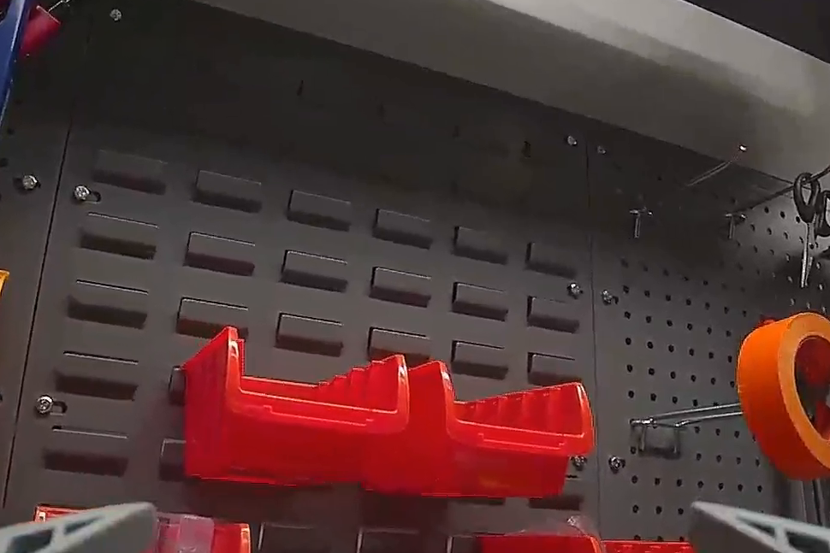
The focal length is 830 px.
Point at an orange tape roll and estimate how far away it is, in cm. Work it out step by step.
Pixel: (796, 357)
Endpoints: (789, 318), (821, 478)
Size in the image = √((821 - 789)² + (478 - 318)²) = 163 px
Real size ≈ 11.5 cm
Distance from the camera = focal length · real size / size in the image = 830 · 11.5 / 163 = 58.6 cm
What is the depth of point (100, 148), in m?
0.59
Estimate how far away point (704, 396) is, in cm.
78.2
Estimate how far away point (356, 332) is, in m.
0.64
